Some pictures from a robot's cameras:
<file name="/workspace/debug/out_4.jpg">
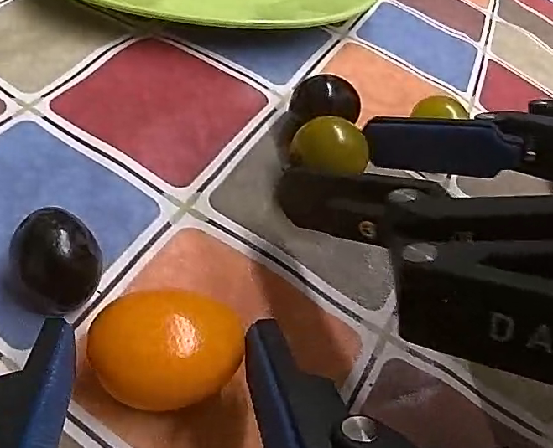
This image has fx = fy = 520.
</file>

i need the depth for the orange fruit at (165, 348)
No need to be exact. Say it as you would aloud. four inches
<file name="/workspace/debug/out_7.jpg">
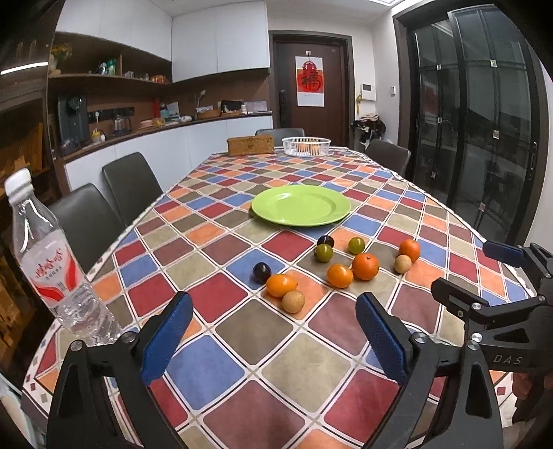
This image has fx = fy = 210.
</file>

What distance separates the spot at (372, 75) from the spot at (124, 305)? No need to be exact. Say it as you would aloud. one hundred fifteen inches
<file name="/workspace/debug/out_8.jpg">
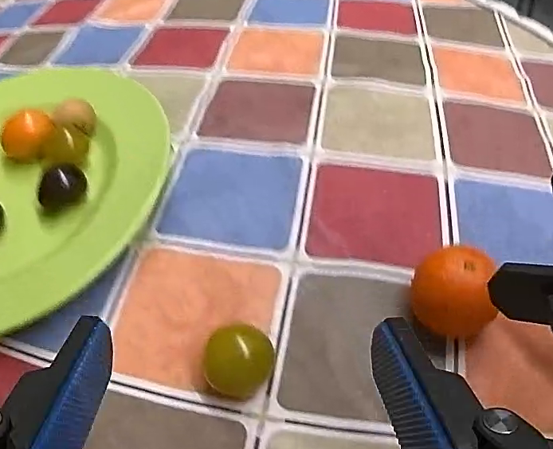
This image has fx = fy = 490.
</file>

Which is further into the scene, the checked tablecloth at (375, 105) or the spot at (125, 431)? the checked tablecloth at (375, 105)
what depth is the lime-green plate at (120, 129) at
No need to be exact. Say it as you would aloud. eleven inches
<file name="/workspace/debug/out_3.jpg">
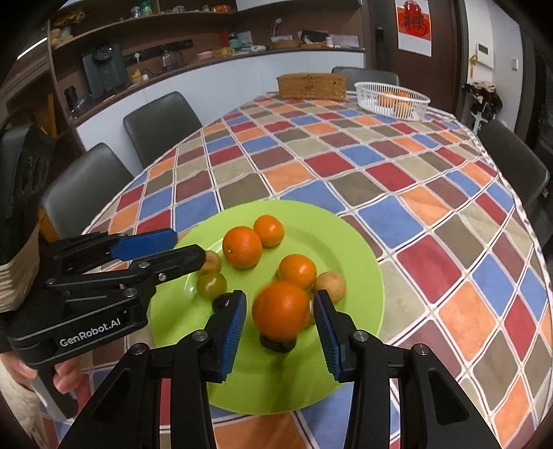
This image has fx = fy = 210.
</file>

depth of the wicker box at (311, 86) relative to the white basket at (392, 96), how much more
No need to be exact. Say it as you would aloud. eight inches
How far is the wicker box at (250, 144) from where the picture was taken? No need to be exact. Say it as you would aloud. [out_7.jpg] forty-two inches
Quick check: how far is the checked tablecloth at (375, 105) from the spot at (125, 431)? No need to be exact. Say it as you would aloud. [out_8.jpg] ten inches
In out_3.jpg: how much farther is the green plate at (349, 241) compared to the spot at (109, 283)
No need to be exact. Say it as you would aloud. five inches
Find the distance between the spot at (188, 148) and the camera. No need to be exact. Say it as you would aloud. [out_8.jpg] eleven inches
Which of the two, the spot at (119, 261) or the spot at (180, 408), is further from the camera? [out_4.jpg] the spot at (119, 261)
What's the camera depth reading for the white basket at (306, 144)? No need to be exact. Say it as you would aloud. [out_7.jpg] thirty-seven inches
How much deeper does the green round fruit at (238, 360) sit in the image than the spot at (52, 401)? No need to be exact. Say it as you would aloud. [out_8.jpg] four inches
